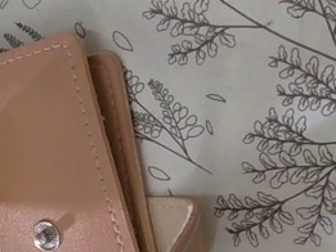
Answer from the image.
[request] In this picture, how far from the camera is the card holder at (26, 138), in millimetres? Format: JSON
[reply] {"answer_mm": 139}
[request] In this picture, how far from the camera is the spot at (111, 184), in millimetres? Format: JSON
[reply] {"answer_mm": 132}
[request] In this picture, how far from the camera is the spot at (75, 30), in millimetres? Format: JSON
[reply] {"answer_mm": 138}
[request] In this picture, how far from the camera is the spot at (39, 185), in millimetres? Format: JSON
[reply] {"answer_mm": 141}
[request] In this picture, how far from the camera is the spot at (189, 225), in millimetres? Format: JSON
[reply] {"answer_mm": 130}
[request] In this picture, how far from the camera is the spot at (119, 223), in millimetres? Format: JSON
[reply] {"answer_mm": 134}
